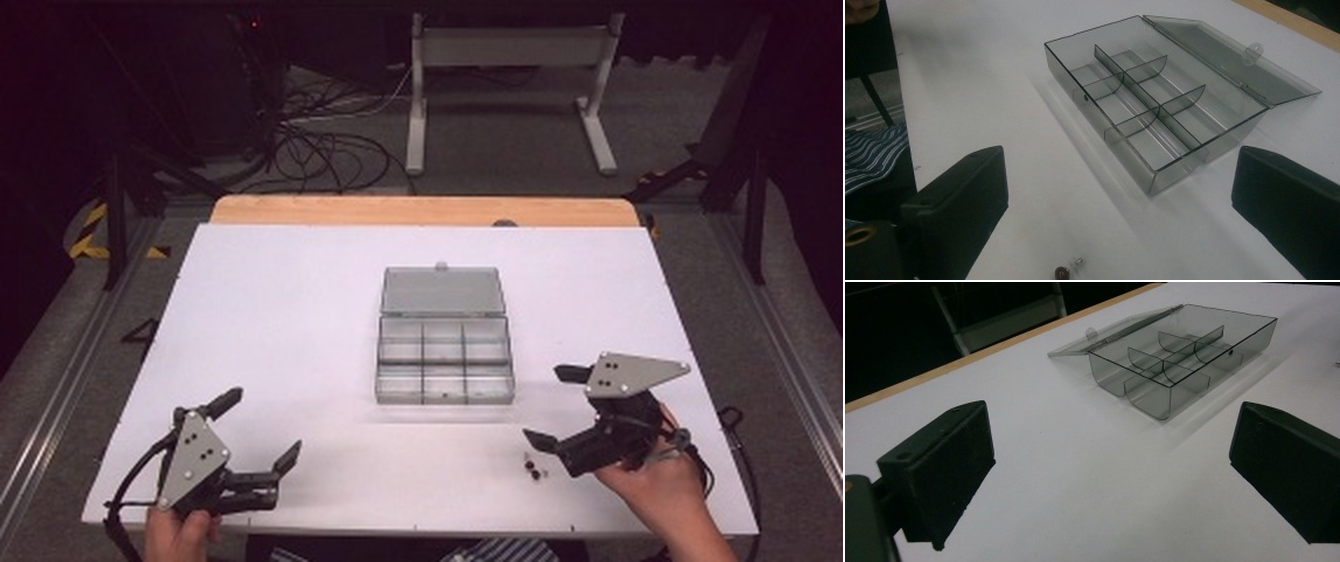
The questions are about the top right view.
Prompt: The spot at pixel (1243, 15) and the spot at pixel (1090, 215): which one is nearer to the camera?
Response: spot at pixel (1090, 215)

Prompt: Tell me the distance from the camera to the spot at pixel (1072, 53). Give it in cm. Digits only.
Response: 28.9

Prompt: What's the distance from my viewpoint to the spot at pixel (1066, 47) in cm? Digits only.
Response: 27.7

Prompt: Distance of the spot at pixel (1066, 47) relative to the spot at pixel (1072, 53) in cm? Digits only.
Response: 1.3

